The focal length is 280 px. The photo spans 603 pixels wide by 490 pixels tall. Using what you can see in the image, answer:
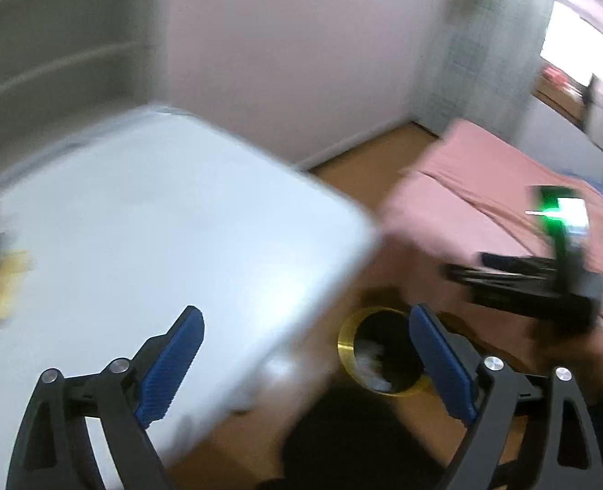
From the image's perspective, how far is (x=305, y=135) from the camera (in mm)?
1266

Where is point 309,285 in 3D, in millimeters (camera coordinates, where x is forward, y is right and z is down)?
(223, 6, 32)

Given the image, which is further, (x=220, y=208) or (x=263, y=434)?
(x=263, y=434)

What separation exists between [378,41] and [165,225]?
1.582 metres

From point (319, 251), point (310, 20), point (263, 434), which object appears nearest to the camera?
point (319, 251)

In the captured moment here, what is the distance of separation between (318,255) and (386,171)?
154.9 cm

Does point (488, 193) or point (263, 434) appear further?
point (488, 193)

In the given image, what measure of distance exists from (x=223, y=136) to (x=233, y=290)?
239 mm

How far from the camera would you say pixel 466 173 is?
97.4 centimetres

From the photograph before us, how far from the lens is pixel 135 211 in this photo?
0.773 feet

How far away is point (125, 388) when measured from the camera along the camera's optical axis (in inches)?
2.46

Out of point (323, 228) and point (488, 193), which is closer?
point (323, 228)

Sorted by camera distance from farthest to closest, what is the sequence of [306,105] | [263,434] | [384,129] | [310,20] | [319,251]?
1. [384,129]
2. [306,105]
3. [310,20]
4. [263,434]
5. [319,251]

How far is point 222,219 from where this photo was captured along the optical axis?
9.90 inches

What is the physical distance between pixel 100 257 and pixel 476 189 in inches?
43.39

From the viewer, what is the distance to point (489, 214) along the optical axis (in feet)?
2.714

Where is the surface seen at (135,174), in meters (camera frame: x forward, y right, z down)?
(0.269, -0.186, -0.077)

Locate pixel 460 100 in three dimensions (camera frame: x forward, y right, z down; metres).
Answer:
(2.196, 1.585, -1.413)

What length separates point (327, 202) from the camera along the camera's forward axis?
298mm

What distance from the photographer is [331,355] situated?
0.809 meters

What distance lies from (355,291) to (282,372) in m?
0.400

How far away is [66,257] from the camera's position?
18.3 centimetres

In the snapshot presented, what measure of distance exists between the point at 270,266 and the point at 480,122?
2.946 m
